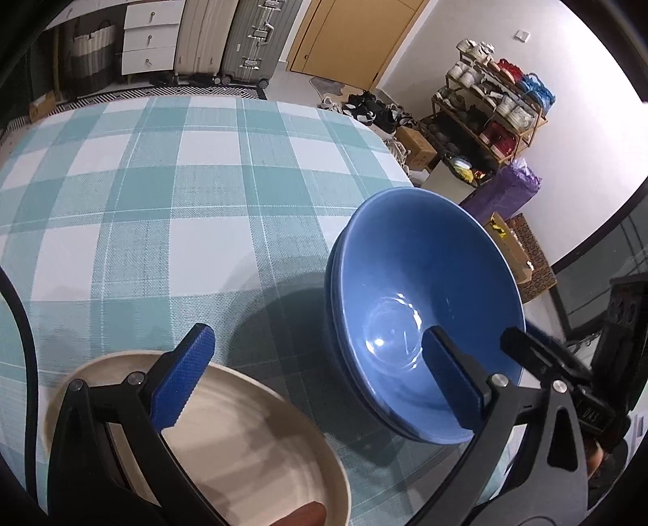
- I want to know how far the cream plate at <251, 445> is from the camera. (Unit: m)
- 0.124 m.
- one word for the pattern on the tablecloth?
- checked
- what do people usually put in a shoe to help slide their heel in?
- a shoehorn
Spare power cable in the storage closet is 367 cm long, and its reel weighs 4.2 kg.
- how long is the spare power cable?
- 367 cm
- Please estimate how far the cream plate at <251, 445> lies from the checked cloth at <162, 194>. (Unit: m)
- 0.236 m.
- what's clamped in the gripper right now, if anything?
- nothing, jaws are open
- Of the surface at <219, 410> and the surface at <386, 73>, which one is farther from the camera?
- The surface at <386, 73>.
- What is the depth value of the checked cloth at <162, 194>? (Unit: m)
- 0.212 m.
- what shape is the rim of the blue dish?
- round
